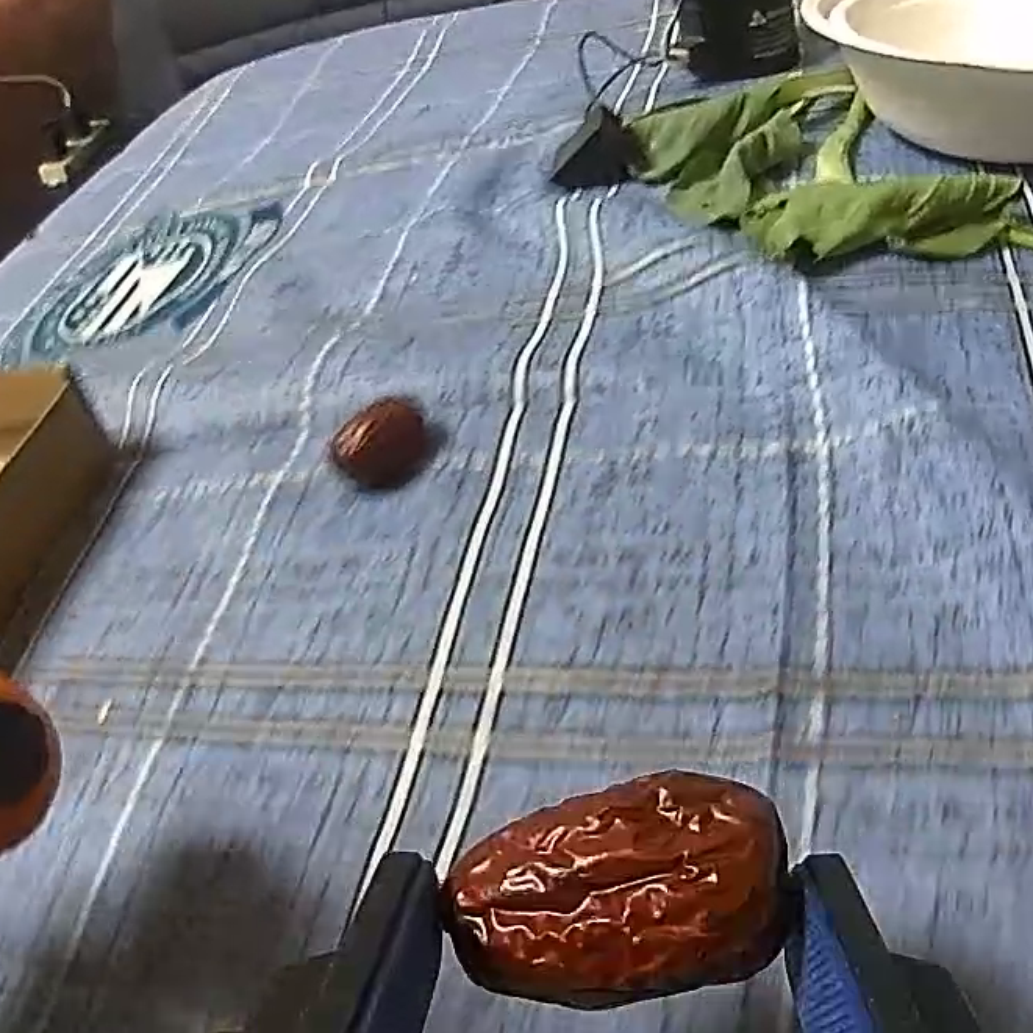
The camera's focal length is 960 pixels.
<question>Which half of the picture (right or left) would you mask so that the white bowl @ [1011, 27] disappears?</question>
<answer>right</answer>
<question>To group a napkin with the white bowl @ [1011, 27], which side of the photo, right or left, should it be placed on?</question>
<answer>right</answer>
